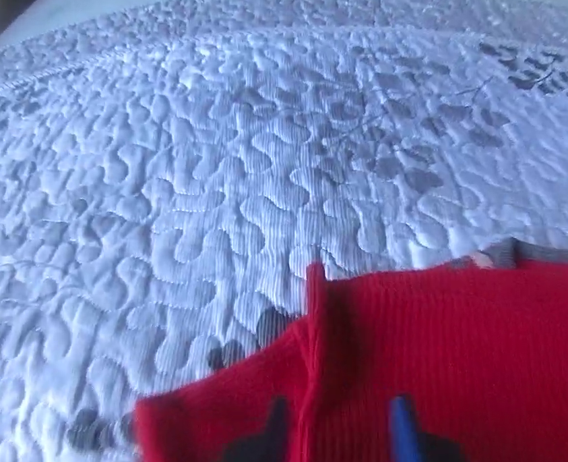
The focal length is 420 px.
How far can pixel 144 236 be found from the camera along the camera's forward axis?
23.7 centimetres

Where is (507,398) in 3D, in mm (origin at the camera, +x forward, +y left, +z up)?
(138, -89, -65)

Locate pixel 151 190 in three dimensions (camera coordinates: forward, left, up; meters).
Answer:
(0.264, 0.087, 0.028)

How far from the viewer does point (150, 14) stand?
0.471 m

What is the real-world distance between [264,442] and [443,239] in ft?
0.527

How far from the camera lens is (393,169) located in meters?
0.254

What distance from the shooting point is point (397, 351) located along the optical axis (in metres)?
0.160

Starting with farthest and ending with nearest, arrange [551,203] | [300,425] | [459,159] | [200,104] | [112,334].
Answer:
1. [200,104]
2. [459,159]
3. [551,203]
4. [112,334]
5. [300,425]

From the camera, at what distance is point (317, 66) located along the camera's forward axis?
34.3 centimetres

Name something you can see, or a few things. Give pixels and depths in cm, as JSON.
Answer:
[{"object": "quilt", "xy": [205, 175], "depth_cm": 26.6}]

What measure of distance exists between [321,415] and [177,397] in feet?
0.192

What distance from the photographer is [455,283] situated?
0.587 feet

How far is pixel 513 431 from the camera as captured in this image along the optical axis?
0.422ft

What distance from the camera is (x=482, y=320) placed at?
0.164 metres

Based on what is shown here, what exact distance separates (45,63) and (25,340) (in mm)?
397

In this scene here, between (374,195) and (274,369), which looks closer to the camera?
(274,369)

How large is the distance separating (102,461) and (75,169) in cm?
21.3

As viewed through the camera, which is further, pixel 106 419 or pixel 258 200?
pixel 258 200
